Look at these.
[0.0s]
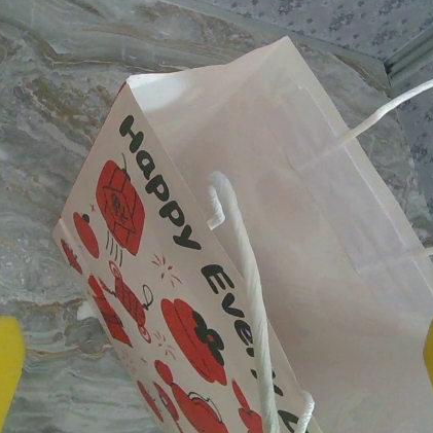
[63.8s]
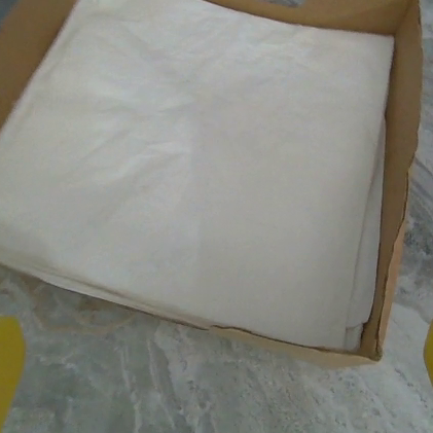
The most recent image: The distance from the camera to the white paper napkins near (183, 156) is 21.7 centimeters.
